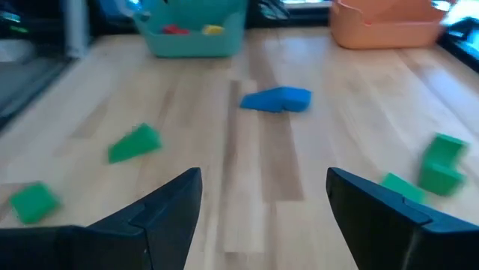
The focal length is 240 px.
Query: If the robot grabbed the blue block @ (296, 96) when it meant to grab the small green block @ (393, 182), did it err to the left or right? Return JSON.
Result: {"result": "left"}
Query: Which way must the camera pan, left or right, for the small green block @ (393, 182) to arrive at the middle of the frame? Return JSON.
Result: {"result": "right"}
